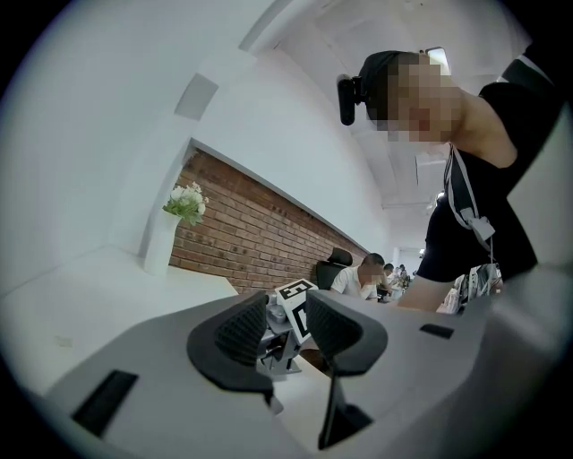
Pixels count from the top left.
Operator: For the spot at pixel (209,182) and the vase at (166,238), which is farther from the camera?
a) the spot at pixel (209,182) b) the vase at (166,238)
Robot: a
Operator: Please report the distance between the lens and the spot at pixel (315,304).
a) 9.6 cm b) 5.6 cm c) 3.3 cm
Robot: a
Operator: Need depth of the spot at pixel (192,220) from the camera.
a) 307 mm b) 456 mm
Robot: b
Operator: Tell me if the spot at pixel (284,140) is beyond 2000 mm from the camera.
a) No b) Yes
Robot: a
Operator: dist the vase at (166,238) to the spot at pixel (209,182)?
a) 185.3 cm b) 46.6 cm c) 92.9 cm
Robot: b
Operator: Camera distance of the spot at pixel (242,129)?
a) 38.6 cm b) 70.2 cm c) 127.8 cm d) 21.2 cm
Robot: b
